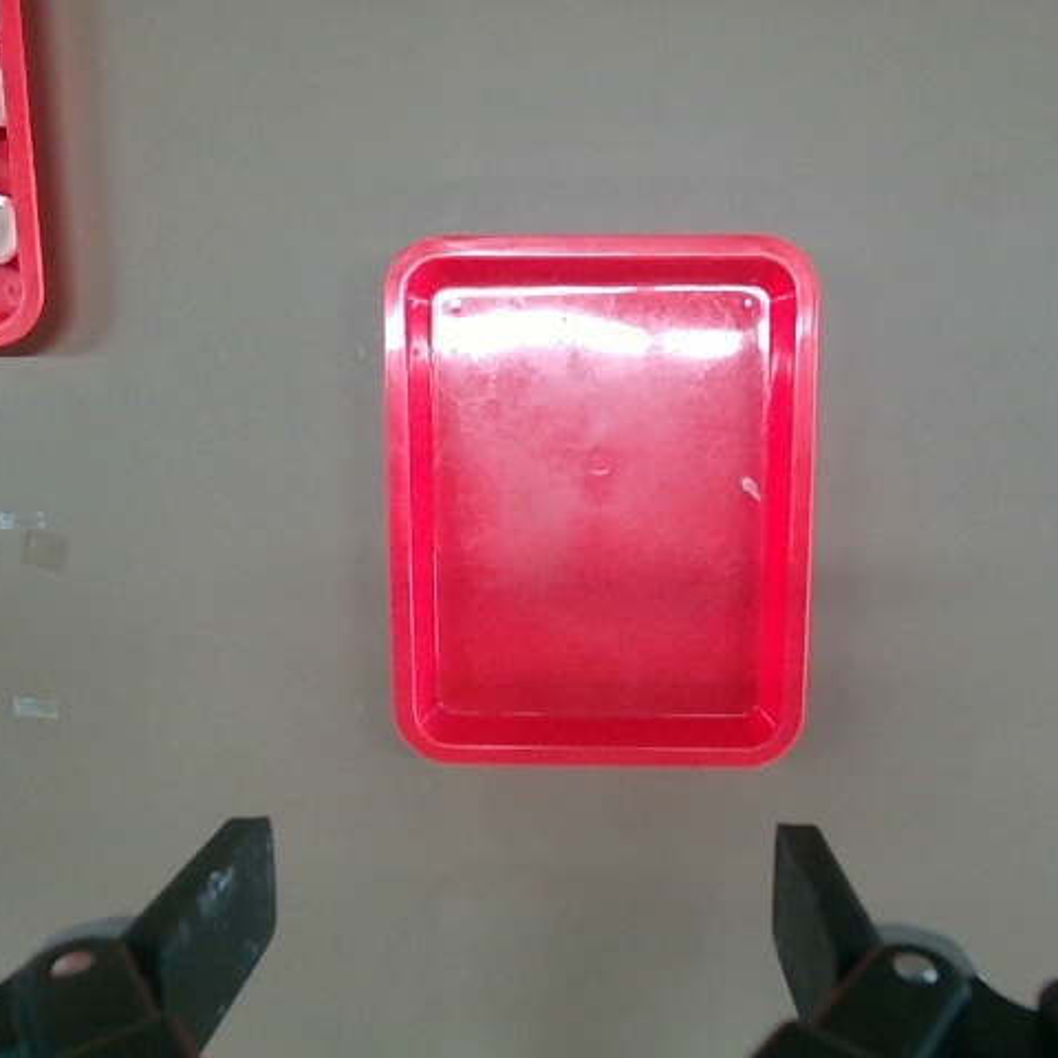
Question: Exceeds 10 centimeters in width: the tray near (607, 395)? Answer yes or no.
Answer: yes

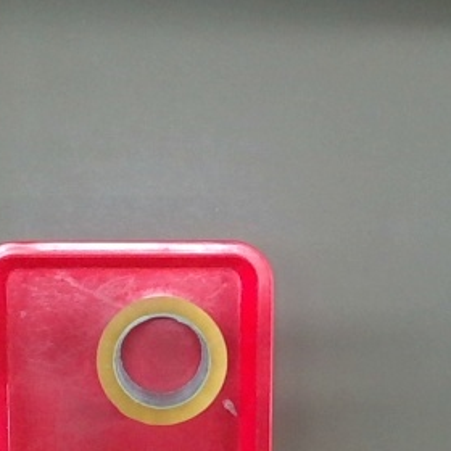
Question: Exceeds 30 centimeters in width: the tape near (153, 408)? Answer yes or no.
Answer: no

